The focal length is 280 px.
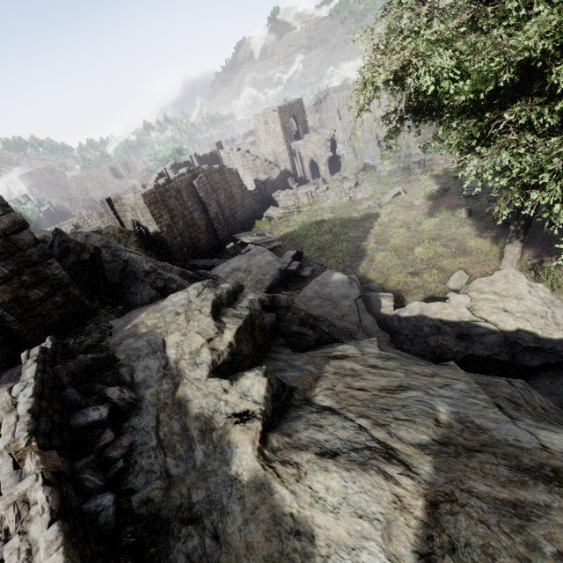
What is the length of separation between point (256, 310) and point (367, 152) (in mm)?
60271

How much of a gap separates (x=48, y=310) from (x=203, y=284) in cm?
304

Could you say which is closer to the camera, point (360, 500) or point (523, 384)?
point (360, 500)

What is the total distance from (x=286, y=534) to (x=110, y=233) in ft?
64.1

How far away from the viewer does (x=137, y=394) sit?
13.3 feet

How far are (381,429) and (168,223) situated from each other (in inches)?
857

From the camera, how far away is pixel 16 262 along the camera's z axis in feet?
17.1

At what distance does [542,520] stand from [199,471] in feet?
9.61

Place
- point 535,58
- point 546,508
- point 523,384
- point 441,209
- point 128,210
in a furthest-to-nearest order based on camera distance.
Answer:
point 128,210
point 441,209
point 535,58
point 523,384
point 546,508

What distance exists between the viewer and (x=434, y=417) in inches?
120

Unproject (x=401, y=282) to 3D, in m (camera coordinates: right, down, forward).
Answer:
(5.75, 0.06, 13.48)

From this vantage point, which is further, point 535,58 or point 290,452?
point 535,58

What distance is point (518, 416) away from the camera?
2.99 meters

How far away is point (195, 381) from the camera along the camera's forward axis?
3.99 meters

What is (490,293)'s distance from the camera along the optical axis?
8602 mm

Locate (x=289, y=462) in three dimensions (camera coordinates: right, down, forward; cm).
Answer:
(8, 176, 275)

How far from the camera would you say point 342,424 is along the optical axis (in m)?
3.12

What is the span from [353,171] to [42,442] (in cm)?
3511

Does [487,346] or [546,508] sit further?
[487,346]

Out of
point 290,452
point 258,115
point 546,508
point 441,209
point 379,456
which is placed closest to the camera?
point 546,508

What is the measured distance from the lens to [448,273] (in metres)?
13.0

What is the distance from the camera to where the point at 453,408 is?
3.12m

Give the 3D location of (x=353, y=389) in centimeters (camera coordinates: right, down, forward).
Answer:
(98, 148, 386)
